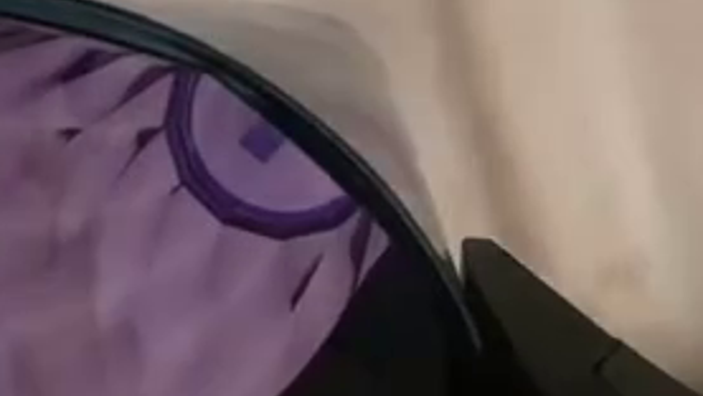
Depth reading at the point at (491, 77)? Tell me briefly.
10.5 inches from the camera.
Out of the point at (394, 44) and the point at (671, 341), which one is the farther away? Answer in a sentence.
The point at (671, 341) lies farther out.
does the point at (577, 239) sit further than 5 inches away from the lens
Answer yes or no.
Yes
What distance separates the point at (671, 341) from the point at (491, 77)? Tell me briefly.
approx 4.8 inches
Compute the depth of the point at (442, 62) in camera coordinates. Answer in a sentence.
That's 10.4 inches.
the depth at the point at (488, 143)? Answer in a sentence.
It's about 10.8 inches away.
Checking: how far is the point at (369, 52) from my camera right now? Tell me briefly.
10.3 inches.
